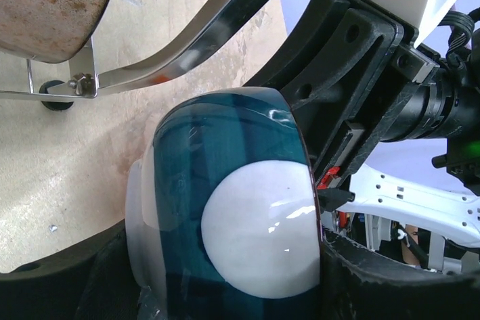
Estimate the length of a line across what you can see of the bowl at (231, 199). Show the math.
Physical size ≈ 6.6 cm
Opposite edges: (126, 203), (317, 203)
Apparent size = 317 - 126 = 191 px
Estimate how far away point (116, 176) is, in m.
0.276
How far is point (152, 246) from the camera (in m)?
0.091
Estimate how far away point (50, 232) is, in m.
0.229
